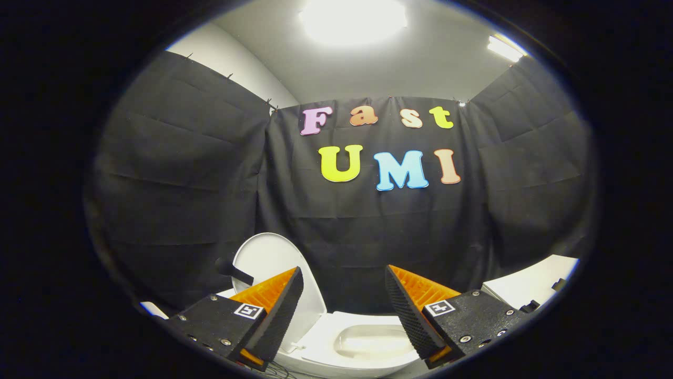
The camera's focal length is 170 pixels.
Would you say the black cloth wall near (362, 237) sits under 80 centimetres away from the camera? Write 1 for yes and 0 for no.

0

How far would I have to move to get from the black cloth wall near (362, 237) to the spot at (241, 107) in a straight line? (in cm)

137.9 centimetres or so.

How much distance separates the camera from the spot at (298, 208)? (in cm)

Estimated at 111.5 centimetres.

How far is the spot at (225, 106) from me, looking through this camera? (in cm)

It's 81.1 centimetres away.

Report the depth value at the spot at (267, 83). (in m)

Approximately 1.472 metres.

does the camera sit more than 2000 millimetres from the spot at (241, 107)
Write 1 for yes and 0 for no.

0

